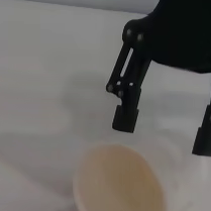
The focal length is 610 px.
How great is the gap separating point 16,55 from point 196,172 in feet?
0.919

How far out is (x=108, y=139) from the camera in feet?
1.793

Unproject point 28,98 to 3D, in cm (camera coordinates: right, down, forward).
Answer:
(-7.5, -0.7, 60.4)

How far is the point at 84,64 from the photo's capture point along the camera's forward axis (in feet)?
2.283

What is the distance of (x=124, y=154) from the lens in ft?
1.436

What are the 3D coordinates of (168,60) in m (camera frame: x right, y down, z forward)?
(0.041, -0.030, 0.417)

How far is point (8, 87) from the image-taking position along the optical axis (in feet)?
2.037

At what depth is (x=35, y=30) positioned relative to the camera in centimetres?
78.1

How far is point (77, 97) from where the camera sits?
615mm

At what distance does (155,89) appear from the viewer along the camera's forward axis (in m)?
0.653

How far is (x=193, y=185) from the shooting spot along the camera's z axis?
49.5 centimetres

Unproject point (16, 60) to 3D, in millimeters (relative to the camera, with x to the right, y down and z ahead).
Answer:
(-99, -50, 686)

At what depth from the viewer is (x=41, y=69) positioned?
2.205 feet

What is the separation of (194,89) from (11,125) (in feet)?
0.698
